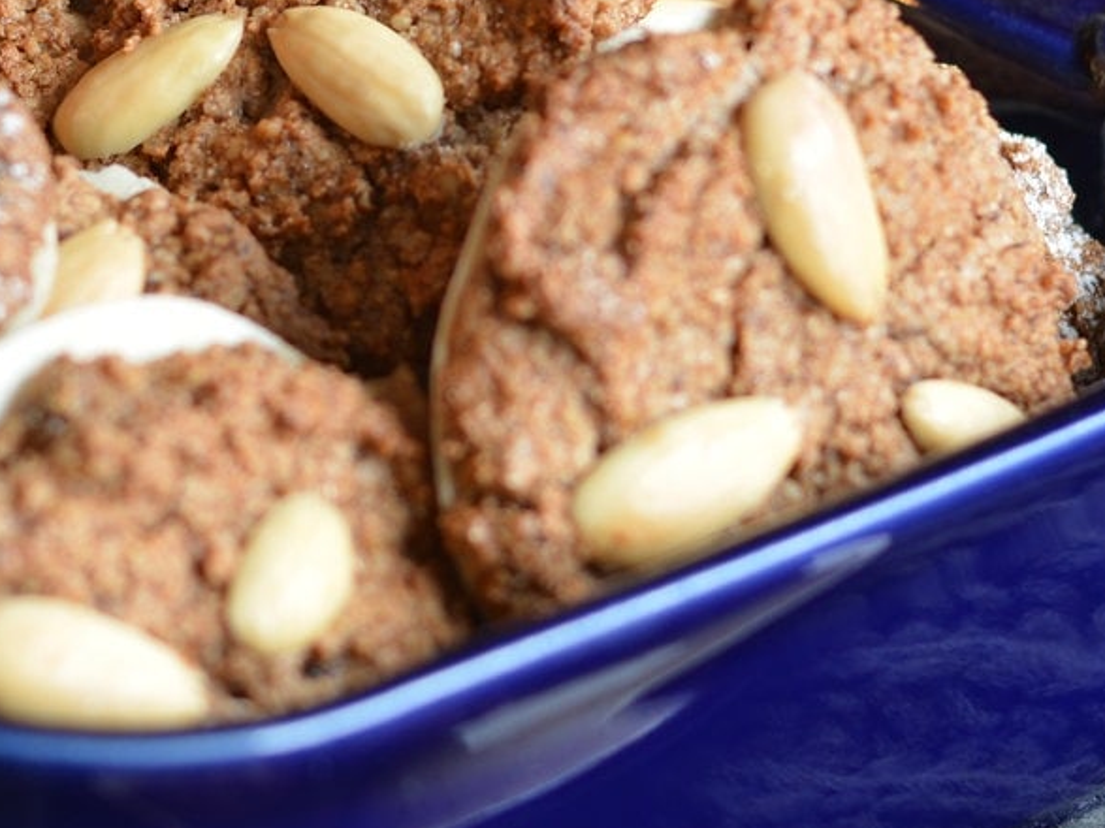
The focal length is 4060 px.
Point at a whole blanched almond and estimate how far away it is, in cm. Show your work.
Pixel: (816, 192)
Edge pixels: (776, 76), (863, 320)
Size in pixels = sqrt((863 - 776)^2 + (320 - 76)^2) = 259 px
Actual size ≈ 2.1 cm
Depth = focal length * actual size / size in pixels = 4060 * 2.1 / 259 = 32.9 cm
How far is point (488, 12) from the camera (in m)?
0.36
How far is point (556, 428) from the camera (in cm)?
32.5
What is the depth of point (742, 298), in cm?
33.4
